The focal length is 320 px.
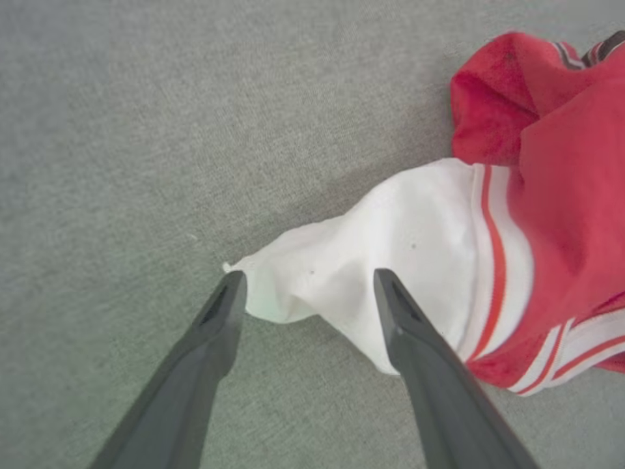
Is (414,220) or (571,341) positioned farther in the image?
(571,341)

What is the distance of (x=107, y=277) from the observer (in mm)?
133

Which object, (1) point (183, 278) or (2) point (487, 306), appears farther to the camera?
(1) point (183, 278)

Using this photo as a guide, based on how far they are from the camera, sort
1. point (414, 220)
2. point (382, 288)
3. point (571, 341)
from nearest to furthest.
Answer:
point (382, 288), point (414, 220), point (571, 341)

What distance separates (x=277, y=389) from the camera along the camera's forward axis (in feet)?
0.464

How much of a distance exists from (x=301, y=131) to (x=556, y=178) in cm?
10.9

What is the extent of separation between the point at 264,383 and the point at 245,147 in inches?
4.23

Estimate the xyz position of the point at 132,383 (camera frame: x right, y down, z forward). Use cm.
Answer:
(-7.3, 6.1, 13.0)

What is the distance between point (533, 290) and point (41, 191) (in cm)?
19.8

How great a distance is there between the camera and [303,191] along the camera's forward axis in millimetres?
153

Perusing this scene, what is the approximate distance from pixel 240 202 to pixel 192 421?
0.322ft

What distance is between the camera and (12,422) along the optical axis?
0.120 metres

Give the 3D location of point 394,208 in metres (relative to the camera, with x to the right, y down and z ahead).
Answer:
(0.033, -0.010, 0.126)

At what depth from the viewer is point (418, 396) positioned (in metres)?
0.069

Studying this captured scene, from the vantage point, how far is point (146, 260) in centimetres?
13.6

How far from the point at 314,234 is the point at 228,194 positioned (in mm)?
48

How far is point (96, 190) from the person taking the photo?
0.447ft

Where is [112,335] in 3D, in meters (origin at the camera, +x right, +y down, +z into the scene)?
(-0.082, 0.041, 0.131)

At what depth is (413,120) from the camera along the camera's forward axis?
0.171 meters

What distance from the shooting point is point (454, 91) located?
0.171m

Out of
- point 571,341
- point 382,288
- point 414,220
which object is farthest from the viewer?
point 571,341

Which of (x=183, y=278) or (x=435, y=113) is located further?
(x=435, y=113)

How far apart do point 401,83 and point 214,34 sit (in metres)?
0.102
